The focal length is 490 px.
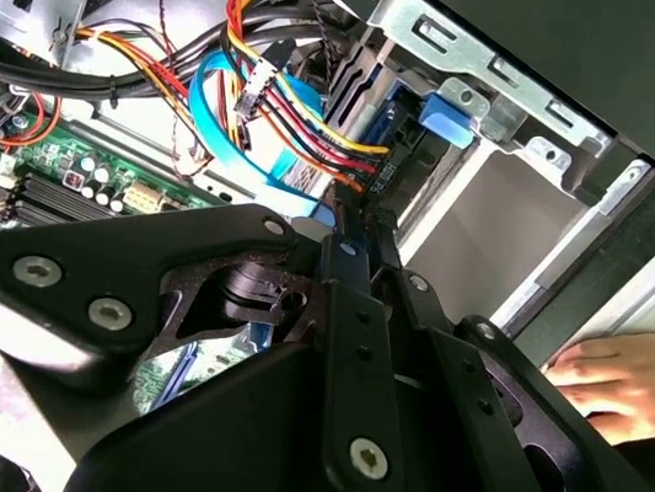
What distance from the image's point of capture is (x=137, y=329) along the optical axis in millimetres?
68

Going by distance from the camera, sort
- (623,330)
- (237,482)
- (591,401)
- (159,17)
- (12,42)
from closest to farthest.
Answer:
(237,482) < (12,42) < (159,17) < (591,401) < (623,330)

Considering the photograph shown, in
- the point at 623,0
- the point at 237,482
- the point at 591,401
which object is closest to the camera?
the point at 237,482

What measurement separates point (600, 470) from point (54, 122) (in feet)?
0.974

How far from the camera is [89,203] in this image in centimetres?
30.5

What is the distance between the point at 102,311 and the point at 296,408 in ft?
0.106

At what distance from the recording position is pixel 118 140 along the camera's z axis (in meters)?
0.303

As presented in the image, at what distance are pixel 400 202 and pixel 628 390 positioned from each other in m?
0.319

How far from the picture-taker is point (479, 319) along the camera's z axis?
125 millimetres

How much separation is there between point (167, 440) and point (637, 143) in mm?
151

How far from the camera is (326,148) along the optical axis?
6.24 inches

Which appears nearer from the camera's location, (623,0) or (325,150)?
(623,0)

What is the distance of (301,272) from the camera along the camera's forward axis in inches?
4.52

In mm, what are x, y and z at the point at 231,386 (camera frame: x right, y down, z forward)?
(-15, 21, 74)

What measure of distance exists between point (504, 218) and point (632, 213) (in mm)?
81

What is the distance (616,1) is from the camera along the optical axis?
12.6 centimetres

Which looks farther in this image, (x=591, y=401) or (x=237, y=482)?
(x=591, y=401)

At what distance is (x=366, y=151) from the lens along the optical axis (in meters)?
0.157

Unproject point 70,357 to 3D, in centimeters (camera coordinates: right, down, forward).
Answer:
(-3.4, 1.5, 6.4)

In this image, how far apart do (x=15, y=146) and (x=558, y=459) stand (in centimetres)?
31.9

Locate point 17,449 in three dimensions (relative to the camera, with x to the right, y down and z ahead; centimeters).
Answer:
(-4.5, 3.0, 7.0)

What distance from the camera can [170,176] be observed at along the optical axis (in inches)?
12.34

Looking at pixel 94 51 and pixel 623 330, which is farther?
pixel 623 330
